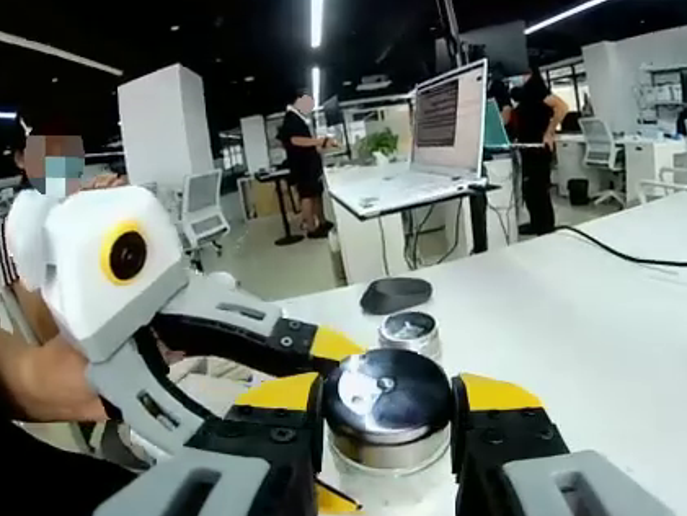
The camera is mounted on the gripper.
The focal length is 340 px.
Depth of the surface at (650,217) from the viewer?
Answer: The camera is 54.1 cm from the surface at (650,217).
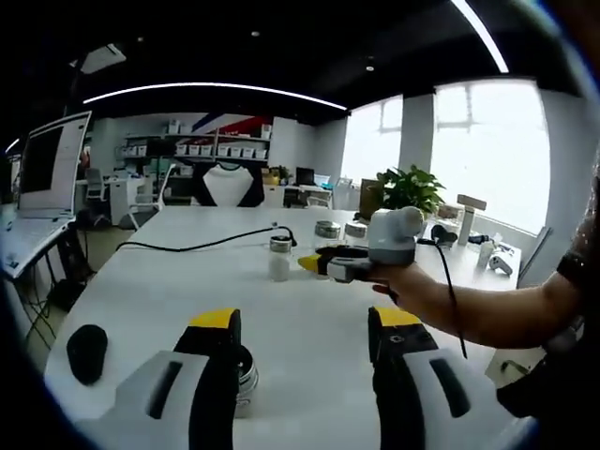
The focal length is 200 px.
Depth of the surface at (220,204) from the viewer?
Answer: The camera is 111.0 cm from the surface at (220,204).
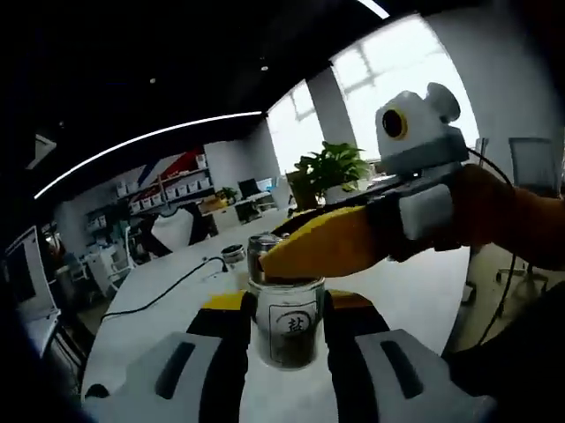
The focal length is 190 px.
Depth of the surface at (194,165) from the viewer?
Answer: The camera is 472.9 cm from the surface at (194,165).
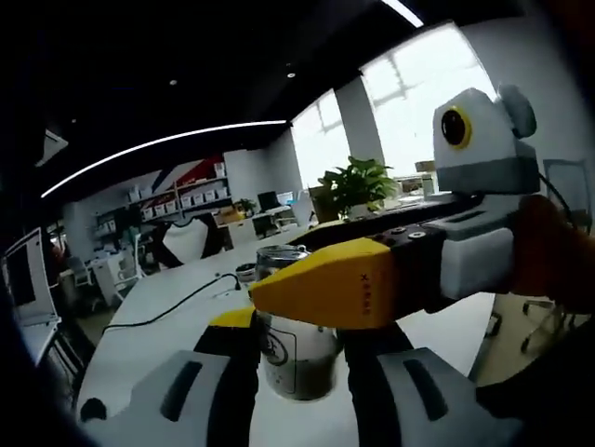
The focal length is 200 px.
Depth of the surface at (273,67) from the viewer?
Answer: The camera is 219.4 cm from the surface at (273,67).
